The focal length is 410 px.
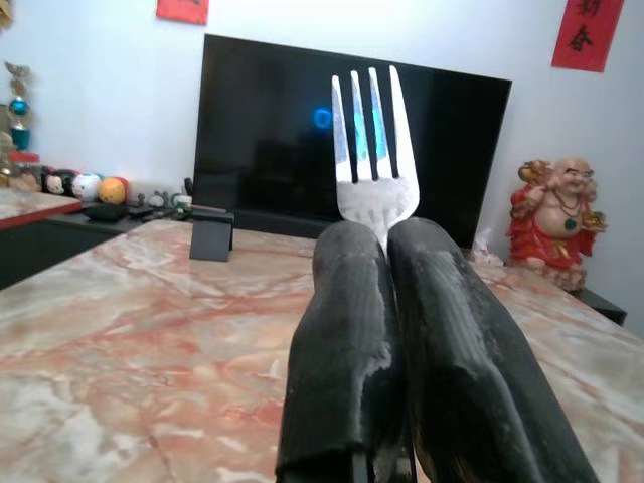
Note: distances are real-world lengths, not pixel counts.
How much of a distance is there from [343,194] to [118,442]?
0.883ft

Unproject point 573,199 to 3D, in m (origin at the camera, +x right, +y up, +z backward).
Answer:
(0.864, 0.132, -1.387)

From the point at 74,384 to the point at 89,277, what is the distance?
9.95 inches

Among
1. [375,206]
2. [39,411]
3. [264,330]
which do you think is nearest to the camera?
[375,206]

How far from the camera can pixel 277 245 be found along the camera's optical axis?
825 mm

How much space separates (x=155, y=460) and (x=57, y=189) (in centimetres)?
165.3

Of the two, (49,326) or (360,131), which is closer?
(360,131)

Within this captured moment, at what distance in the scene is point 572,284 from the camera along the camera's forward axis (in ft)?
4.52

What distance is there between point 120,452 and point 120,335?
16.6 centimetres

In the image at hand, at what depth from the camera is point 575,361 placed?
49.8cm

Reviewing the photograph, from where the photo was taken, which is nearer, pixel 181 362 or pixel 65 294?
pixel 181 362

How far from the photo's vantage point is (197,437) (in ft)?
0.96

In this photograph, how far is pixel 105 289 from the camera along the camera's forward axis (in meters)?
0.52

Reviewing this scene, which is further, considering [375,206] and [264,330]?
[264,330]

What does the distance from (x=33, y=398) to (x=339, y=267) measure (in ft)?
1.14

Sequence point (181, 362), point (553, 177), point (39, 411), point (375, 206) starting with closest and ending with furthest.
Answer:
point (375, 206) → point (39, 411) → point (181, 362) → point (553, 177)

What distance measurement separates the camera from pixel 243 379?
36.9 centimetres

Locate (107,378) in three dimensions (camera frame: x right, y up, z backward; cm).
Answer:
(-18.4, -12.1, -34.6)

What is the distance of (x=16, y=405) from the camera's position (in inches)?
11.93

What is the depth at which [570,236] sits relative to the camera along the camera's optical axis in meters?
1.40

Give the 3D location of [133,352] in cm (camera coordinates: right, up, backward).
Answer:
(-18.2, -11.0, -38.9)

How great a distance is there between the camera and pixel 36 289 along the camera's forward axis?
1.628ft
